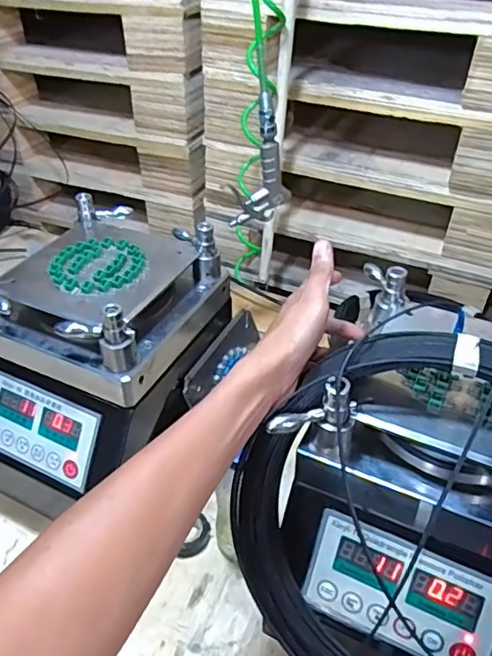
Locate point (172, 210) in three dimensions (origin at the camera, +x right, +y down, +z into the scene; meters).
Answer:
(-0.159, -0.253, 1.198)

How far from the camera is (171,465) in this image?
356 mm

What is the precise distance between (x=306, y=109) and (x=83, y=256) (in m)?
0.727

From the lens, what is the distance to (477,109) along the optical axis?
0.820 meters

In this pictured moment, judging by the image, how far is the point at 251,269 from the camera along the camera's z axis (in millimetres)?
1173

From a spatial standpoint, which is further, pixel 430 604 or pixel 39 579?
pixel 430 604

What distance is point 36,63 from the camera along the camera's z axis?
112.5cm

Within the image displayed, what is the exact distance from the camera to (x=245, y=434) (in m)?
0.409

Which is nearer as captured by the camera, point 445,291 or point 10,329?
point 10,329

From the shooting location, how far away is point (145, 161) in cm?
116.0

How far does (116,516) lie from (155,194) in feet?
3.139

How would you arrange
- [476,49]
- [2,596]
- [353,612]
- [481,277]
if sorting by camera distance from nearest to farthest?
1. [2,596]
2. [353,612]
3. [476,49]
4. [481,277]

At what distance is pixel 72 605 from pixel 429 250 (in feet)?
2.760

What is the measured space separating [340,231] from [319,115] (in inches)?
12.13

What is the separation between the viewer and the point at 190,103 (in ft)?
3.415

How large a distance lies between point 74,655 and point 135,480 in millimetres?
96

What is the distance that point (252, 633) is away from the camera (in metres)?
0.578

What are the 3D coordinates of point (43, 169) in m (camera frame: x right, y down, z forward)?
(-0.489, -0.381, 1.331)

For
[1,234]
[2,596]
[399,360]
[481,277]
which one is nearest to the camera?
[2,596]

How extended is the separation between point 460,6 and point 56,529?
2.774 ft

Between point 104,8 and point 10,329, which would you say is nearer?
point 10,329

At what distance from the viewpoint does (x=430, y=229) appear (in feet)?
3.299

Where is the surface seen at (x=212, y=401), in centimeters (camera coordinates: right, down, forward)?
(-2.4, 5.2, 39.6)
